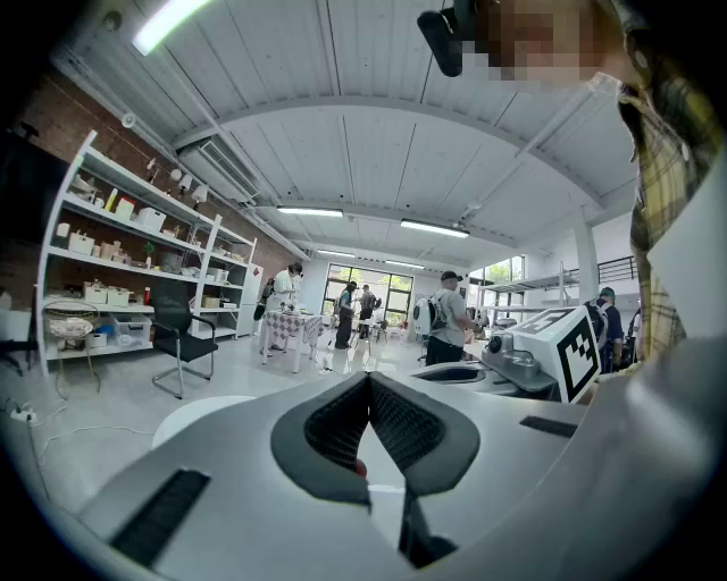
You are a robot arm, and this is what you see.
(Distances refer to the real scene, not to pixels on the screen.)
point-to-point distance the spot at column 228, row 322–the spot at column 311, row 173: 3.09 m
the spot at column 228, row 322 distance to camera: 2.80 m
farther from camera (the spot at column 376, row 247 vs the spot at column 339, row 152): The spot at column 376, row 247
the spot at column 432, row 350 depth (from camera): 1.90 m
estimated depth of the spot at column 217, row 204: 2.38 m
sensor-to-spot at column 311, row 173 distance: 2.27 m
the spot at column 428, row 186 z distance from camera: 2.17 m
